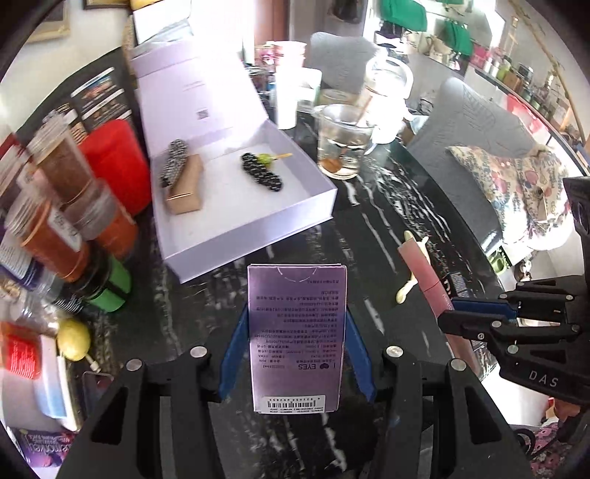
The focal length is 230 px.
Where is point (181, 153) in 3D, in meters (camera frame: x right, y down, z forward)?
(-0.178, -0.151, 0.302)

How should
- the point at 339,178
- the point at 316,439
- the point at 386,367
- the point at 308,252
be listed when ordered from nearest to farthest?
the point at 386,367, the point at 316,439, the point at 308,252, the point at 339,178

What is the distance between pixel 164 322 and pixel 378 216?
13.15 inches

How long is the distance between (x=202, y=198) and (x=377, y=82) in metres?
0.379

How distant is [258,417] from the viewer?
0.616 ft

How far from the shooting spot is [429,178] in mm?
392

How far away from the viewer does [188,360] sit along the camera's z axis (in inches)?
2.77

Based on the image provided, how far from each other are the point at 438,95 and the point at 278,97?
1.537 ft

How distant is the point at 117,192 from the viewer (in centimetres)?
25.5

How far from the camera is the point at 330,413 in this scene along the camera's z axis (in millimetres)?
192

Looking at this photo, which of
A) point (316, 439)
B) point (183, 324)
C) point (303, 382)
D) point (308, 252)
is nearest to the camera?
point (303, 382)

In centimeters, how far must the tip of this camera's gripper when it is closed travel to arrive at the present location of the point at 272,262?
15.6

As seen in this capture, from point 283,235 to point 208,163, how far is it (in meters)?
0.216

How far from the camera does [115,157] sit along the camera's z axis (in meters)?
0.221

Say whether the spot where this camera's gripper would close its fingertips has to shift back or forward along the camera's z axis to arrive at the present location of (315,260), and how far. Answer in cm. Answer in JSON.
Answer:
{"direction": "forward", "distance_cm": 15.6}

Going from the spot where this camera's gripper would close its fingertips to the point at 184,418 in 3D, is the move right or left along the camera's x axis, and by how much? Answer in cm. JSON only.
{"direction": "left", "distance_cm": 3.1}

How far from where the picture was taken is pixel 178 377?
0.199 feet

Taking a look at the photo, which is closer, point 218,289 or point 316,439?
point 316,439

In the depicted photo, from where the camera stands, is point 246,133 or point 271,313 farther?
point 246,133

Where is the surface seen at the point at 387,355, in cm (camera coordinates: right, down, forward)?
(3.5, 4.0, 7.4)

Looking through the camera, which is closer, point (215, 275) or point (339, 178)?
point (215, 275)

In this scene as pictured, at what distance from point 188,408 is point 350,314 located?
0.276 ft

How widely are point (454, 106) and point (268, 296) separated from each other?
68.4 centimetres

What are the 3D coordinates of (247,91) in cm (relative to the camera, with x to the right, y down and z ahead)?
(-8.9, -30.4, 35.3)

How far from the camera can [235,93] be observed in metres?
0.346

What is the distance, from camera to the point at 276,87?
0.363m

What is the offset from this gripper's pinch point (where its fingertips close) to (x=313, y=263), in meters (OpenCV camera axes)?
(0.025, -0.016, 0.158)
